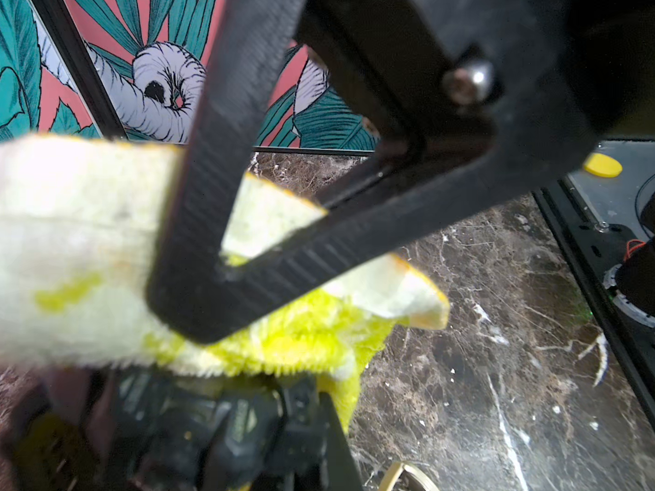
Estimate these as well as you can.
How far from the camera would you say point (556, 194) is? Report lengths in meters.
0.453 m.
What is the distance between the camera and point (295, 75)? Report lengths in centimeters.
I'd estimate 50.4 cm.
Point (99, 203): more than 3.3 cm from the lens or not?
Yep.
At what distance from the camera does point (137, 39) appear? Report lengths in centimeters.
I'd estimate 47.7 cm.
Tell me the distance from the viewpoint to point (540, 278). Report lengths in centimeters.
That's 36.6 cm.
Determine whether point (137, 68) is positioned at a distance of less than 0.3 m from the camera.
Nope.
